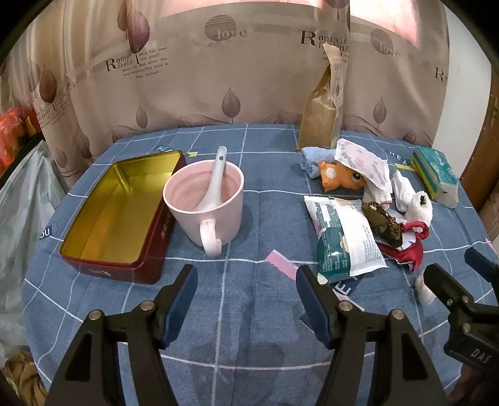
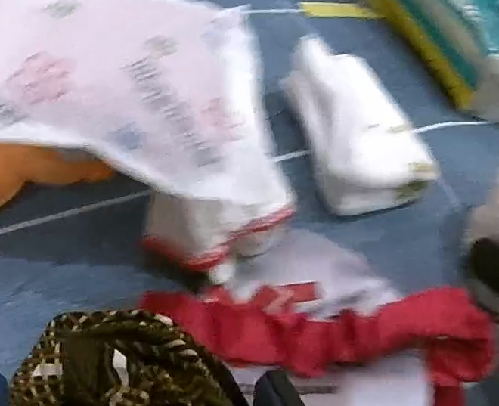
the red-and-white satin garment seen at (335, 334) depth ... 13.6 cm.
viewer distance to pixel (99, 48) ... 11.2 cm.
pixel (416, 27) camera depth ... 30.3 cm.
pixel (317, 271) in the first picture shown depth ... 21.1 cm.
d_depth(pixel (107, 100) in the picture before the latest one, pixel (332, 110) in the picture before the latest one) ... 12.5 cm.
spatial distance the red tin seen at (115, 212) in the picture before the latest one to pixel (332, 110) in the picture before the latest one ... 44.2 cm.
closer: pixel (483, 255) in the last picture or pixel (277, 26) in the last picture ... Pixel (483, 255) in the last picture.
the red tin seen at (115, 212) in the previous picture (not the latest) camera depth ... 29.4 cm.
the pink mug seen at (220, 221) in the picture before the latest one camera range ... 20.2 cm.
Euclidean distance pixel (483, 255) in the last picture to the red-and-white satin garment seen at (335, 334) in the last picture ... 9.7 cm.
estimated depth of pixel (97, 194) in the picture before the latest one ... 28.3 cm.
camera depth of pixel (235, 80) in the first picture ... 40.8 cm.
